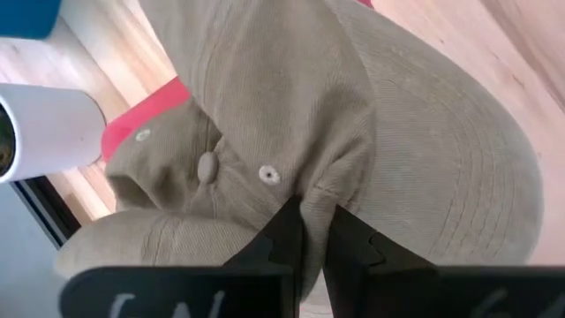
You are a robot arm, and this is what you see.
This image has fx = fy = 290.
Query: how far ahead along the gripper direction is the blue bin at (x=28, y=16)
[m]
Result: 0.171 metres
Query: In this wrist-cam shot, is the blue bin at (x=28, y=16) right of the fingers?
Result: no
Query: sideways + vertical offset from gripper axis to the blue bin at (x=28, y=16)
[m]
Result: 0.228 metres to the left; 0.089 metres up
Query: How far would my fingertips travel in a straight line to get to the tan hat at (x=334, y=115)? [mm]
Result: 37 millimetres
